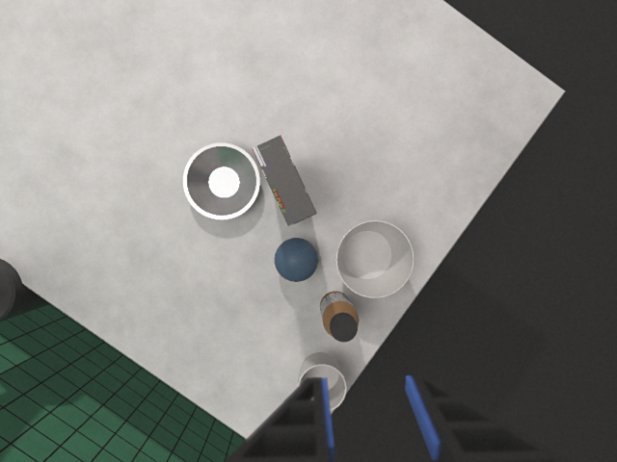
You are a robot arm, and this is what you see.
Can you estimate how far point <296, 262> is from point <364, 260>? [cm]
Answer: 10.6
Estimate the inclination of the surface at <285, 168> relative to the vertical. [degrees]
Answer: 90
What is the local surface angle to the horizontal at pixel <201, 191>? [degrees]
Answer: 39
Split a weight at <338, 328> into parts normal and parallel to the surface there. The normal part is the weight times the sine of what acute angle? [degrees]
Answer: 90
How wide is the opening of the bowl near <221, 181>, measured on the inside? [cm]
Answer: 8.9
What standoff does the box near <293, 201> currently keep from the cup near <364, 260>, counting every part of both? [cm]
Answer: 4.6
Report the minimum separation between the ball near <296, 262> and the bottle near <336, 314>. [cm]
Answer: 3.5
